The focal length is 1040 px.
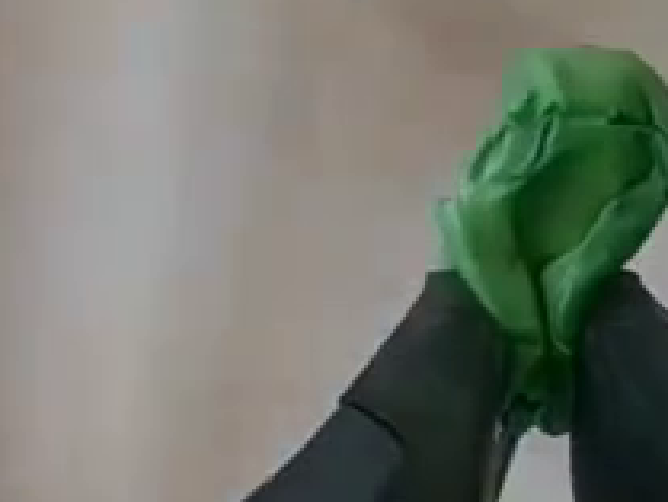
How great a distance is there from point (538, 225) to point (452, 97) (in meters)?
0.056

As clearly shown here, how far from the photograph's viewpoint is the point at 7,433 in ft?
0.611

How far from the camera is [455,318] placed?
91 millimetres

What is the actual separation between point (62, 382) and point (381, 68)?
7.7 cm

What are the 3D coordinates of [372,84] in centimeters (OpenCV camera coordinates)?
(0.6, -2.5, 15.4)

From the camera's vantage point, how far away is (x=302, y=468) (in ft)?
0.222

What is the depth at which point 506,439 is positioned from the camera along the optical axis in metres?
0.091

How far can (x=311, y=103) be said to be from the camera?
157 mm

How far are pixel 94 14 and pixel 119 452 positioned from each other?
0.074 metres

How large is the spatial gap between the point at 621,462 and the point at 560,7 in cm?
8.9

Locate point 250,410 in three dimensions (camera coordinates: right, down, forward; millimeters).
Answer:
(-13, 26, 176)

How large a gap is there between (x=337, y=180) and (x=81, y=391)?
0.191ft

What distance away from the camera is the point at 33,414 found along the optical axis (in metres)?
0.184

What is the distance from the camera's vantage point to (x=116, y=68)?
0.161 m

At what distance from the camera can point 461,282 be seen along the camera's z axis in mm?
100

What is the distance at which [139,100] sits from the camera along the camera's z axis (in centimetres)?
16.2

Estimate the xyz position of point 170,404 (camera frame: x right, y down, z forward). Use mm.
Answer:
(-26, 25, 179)

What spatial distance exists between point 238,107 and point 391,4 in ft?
0.094
